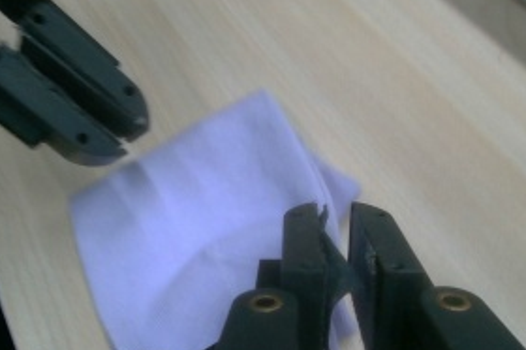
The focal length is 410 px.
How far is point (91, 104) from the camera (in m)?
0.12
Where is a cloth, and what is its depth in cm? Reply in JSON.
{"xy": [179, 219], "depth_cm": 15.2}
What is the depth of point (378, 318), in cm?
6.9
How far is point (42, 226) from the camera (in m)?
0.15
